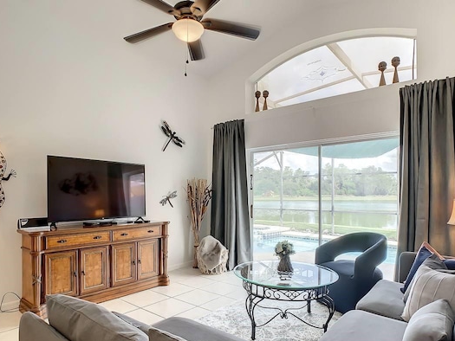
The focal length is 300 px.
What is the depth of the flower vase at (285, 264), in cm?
297.5
